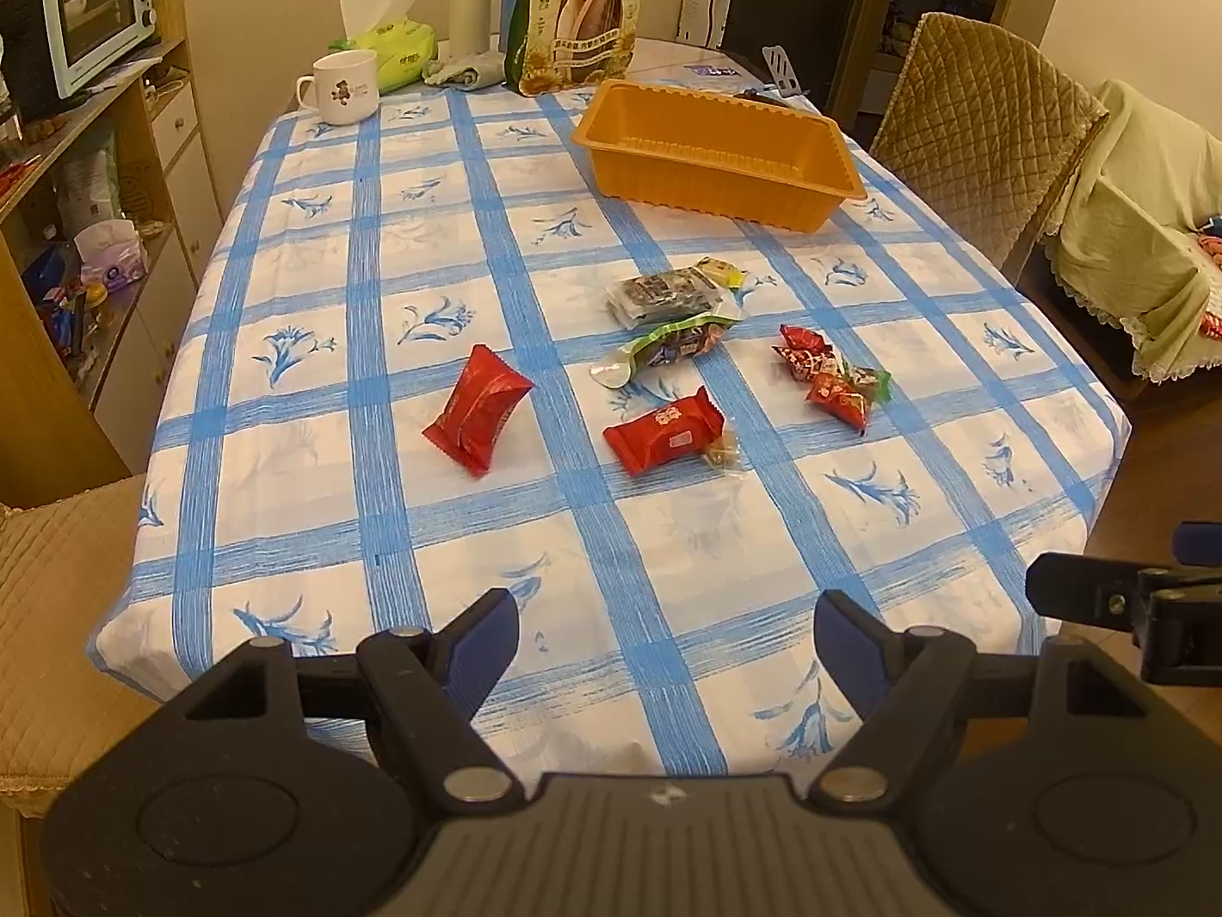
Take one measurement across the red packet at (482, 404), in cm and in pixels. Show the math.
Actual size ≈ 6.4 cm
Edges: (451, 457), (506, 364)
Size in the image = sqrt((506 - 451)^2 + (457 - 364)^2) = 108 px
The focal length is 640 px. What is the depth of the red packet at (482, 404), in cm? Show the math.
Depth = focal length * actual size / size in the image = 640 * 6.4 / 108 = 37.9 cm
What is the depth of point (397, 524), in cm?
32.8
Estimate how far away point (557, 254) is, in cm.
50.9
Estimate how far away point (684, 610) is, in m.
0.32
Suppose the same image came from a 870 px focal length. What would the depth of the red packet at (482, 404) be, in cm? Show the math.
Depth = focal length * actual size / size in the image = 870 * 6.4 / 108 = 51.6 cm
